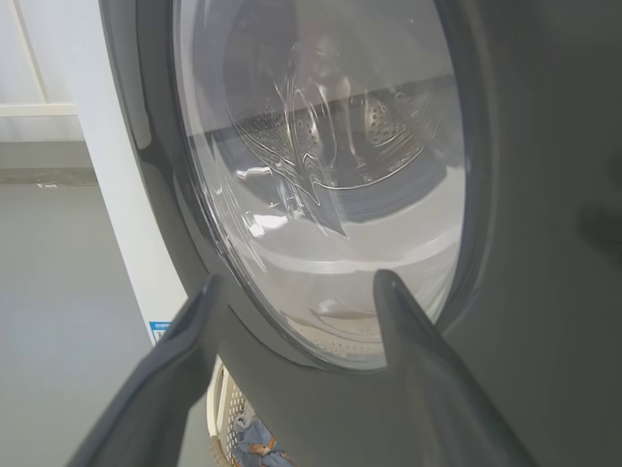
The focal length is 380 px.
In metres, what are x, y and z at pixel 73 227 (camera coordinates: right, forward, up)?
(-0.644, 1.024, 0.015)

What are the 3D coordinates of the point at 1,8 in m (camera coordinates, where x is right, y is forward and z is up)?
(-0.838, 0.964, 0.606)

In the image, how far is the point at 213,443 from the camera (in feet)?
1.391

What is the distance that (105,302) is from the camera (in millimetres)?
790

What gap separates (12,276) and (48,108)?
0.571 m

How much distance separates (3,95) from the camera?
3.594 ft

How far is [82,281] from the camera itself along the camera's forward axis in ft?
2.770

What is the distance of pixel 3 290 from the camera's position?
0.812m

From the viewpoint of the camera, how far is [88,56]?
0.382 metres

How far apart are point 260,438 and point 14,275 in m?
0.724

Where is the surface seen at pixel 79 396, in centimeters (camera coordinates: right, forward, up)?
(-37.0, 61.0, -26.0)

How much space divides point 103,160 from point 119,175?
2.5 centimetres

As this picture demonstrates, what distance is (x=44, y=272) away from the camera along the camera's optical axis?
2.835 ft

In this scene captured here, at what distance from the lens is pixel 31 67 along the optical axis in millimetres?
1060

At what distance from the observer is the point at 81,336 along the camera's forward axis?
28.10 inches

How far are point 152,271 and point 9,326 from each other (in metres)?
0.438
